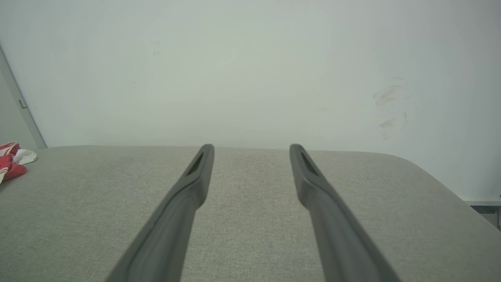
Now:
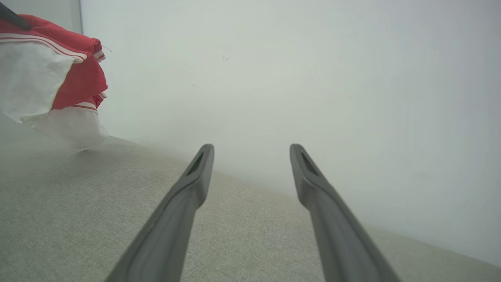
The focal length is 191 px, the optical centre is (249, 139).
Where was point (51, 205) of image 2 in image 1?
[48, 195]
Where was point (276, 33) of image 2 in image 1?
[191, 23]
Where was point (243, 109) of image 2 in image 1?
[182, 91]
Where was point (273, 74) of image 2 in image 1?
[198, 57]
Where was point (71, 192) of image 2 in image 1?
[59, 185]
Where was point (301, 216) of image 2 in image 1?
[239, 154]
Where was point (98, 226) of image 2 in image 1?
[93, 195]
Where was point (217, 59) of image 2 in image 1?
[146, 53]
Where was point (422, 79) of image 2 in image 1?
[304, 40]
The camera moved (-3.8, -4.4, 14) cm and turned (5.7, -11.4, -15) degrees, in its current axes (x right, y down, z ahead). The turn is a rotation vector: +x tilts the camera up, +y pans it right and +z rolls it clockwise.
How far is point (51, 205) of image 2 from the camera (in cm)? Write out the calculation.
Match in image 1: (48, 195)
Lens distortion: too large to triangulate
Depth ~ 26.1 cm
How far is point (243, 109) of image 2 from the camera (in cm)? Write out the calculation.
Match in image 1: (182, 91)
Lens distortion: small
Corrected for the turn = (182, 91) rotated by (-5.7, 11.4, 15) degrees = (234, 102)
Disparity in x = 234 - 243 = -9 px, too small to triangulate
Depth ~ 55.8 cm
